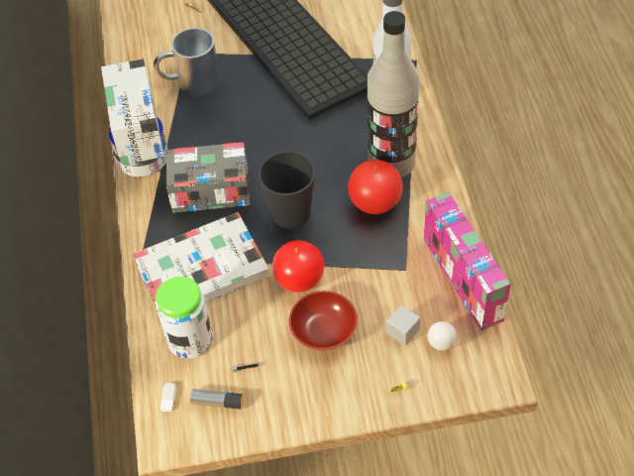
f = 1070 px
1. Q: distance between point x=417, y=90 and the box near x=466, y=261? Roughly is fine. Say it as you would aloud.
one foot
2. Calculate the distance from the ball near x=442, y=335 to point x=283, y=203. Roughly is fine. Say it as you would aloud.
one foot
3. Determine whether point x=191, y=173 is positioned at a distance of less than 8 feet from the camera. Answer yes or no.
yes
4. Can you tell if the box near x=466, y=261 is more than 2 feet away from the camera? Answer yes or no.
yes
5. Work out how far the plug near x=168, y=397 is from the camera's viewpoint. Roughly is fine. Say it as you would aloud.
five feet
6. From where this photo was taken, how far away is the bowl near x=323, y=320? Roughly is fine. Say it as you would aloud.
five feet
7. Which object lies further away from the lens, the ball near x=442, y=335 or point x=190, y=61?
point x=190, y=61
